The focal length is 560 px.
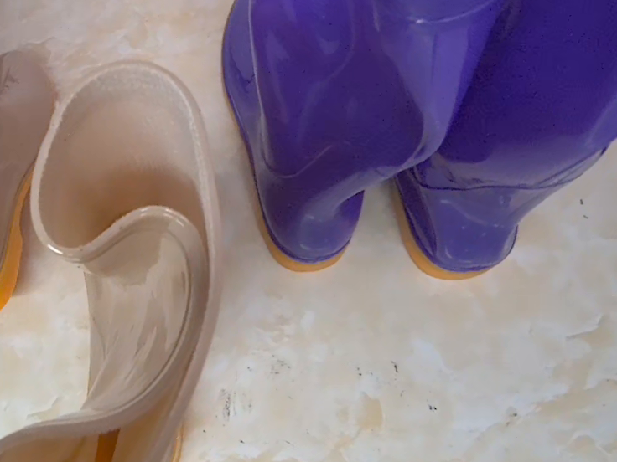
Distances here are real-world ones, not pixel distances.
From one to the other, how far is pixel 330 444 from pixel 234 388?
6.7 centimetres

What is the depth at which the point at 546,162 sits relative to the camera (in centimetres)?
24.7

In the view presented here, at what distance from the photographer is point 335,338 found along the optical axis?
0.408m

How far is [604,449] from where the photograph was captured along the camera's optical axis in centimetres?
39.6

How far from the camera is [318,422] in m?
0.386

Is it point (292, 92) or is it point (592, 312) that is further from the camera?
point (592, 312)

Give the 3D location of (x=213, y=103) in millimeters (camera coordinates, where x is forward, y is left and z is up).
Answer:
(478, 81, 101)

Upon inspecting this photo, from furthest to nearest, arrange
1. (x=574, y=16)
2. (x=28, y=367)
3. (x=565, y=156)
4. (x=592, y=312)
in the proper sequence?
(x=592, y=312), (x=28, y=367), (x=565, y=156), (x=574, y=16)

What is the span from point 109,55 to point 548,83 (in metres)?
0.383

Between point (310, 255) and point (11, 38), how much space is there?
0.360 m

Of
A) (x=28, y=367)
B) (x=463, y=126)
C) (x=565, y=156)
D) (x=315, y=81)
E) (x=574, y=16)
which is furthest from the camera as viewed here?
(x=28, y=367)

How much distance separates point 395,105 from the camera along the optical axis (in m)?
0.257

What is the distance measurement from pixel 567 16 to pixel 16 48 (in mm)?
462

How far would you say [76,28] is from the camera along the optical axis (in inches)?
19.86

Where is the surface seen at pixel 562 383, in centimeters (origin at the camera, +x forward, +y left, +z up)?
(40.9, -14.2, -8.6)

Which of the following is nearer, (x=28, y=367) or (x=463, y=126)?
(x=463, y=126)

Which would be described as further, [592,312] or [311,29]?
[592,312]

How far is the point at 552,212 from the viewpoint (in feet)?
1.490

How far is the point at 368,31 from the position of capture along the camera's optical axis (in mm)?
248

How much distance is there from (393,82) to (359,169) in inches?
2.16

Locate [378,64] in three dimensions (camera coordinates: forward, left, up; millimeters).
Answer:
(253, -24, 64)

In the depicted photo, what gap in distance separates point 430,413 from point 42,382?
26.1 centimetres

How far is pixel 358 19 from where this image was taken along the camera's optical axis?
25.3 cm
